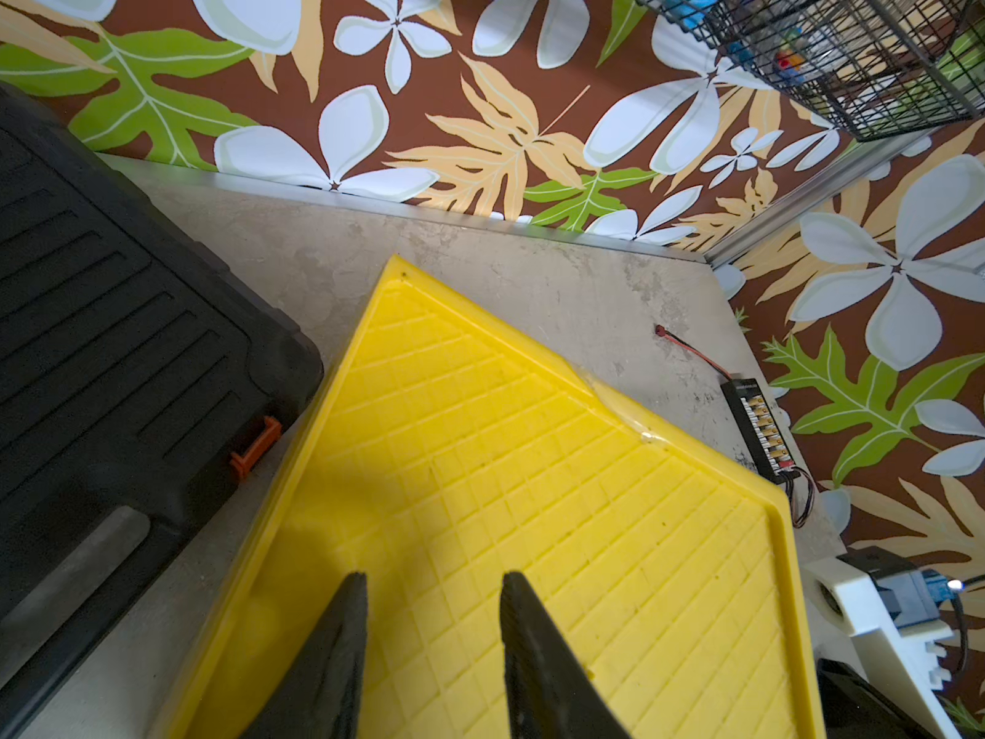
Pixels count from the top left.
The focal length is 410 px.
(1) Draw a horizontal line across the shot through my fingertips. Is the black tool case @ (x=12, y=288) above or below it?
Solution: Above.
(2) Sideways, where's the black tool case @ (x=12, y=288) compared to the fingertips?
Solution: Left by 22.2 centimetres.
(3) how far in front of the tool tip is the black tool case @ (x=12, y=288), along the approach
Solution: 14.5 centimetres.
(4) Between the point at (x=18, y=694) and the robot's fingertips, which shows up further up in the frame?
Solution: The robot's fingertips.
